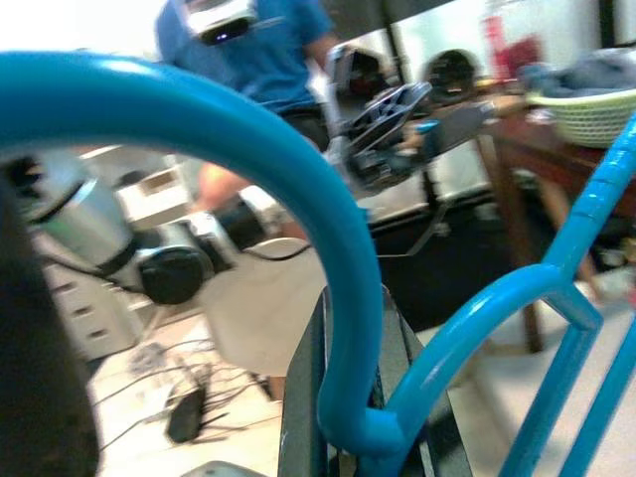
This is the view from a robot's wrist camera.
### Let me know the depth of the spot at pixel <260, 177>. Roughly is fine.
Estimated at 6 cm.

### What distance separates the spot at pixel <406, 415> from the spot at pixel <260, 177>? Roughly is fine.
~4 cm

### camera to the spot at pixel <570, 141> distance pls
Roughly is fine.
It's roughly 66 cm from the lens.

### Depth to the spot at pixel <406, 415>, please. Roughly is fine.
6 cm or so.

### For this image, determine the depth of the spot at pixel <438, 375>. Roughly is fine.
6 cm.

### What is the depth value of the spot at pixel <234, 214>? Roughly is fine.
It's about 42 cm away.

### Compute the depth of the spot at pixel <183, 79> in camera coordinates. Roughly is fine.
Depth: 5 cm.

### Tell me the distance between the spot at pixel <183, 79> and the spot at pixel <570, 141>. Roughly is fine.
That's roughly 75 cm.

